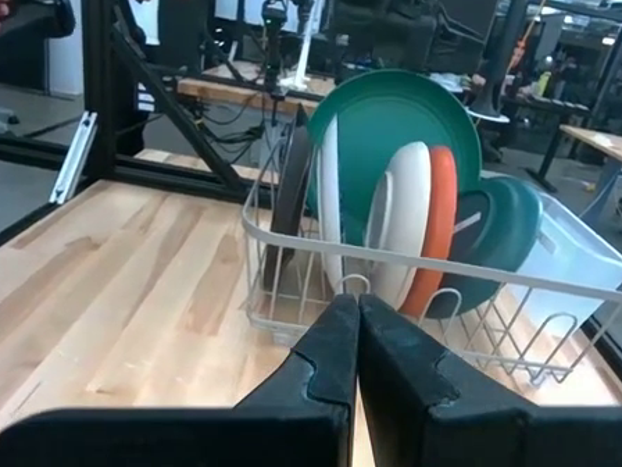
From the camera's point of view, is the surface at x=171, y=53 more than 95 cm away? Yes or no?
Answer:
yes
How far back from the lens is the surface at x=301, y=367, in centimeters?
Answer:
around 6.9 cm
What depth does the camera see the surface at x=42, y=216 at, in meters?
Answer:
around 0.617 m
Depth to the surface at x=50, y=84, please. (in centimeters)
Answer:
around 397.7 cm
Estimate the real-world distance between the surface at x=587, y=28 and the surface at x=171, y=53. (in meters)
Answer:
around 3.399 m
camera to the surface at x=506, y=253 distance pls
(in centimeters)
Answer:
around 42.8 cm
